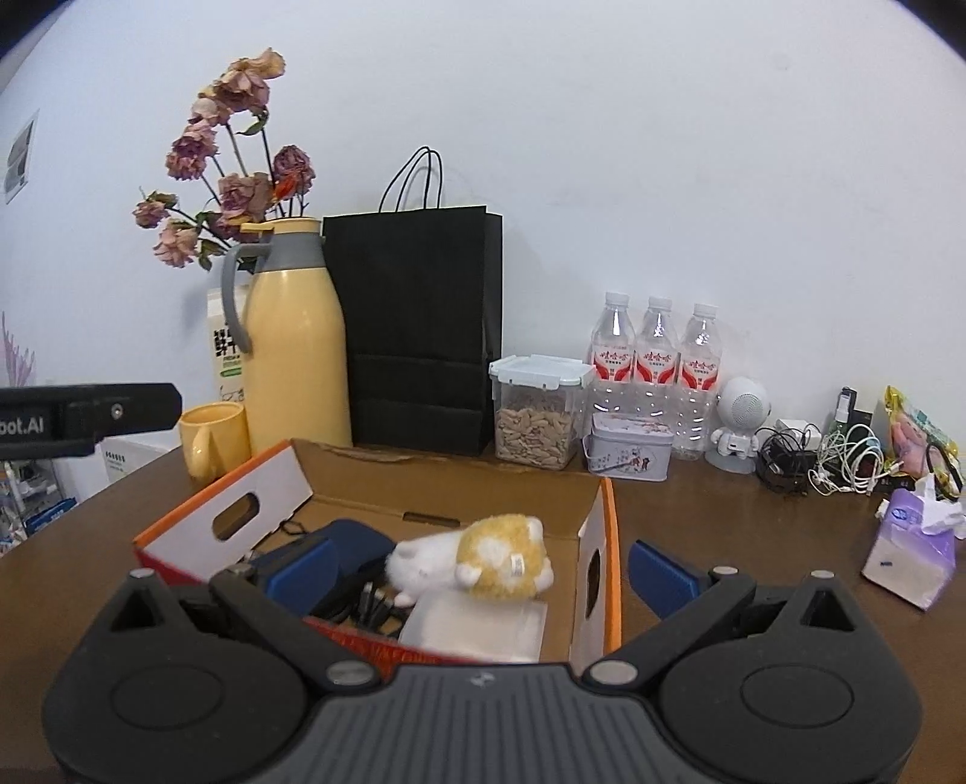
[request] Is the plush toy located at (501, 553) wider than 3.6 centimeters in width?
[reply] yes
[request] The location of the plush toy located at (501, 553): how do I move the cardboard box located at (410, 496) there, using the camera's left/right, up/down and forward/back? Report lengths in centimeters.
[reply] 8.2 centimeters to the right, 0.7 centimeters down and 18.7 centimeters back
